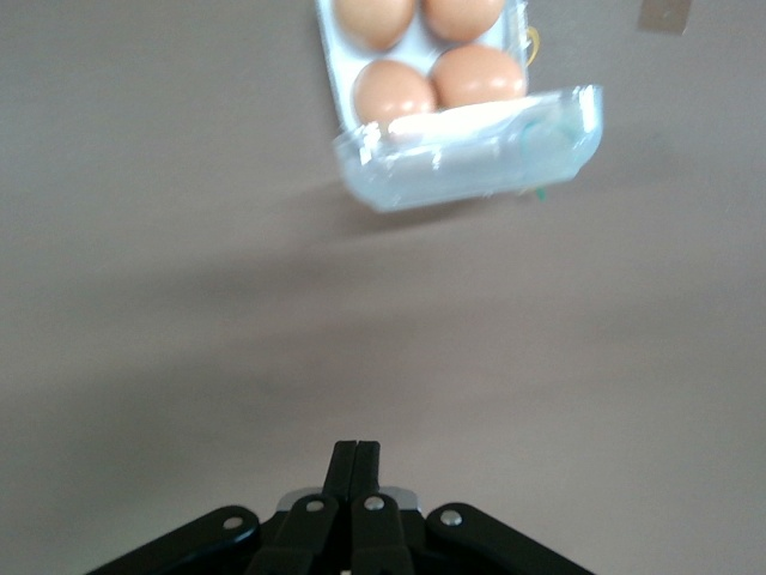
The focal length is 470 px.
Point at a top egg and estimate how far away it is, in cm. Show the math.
Pixel: (459, 20)
Edge pixels: (426, 20), (497, 20)
Size in pixels = 497 - 426 = 71 px
Actual size ≈ 3.8 cm
Depth = focal length × actual size / size in pixels = 470 × 3.8 / 71 = 25.2 cm
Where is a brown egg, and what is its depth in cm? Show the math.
Pixel: (376, 24)
Edge pixels: (340, 25), (408, 25)
Size in pixels = 408 - 340 = 68 px
Actual size ≈ 3.6 cm
Depth = focal length × actual size / size in pixels = 470 × 3.6 / 68 = 24.9 cm
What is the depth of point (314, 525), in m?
0.109
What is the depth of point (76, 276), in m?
0.301
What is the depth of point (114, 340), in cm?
31.5
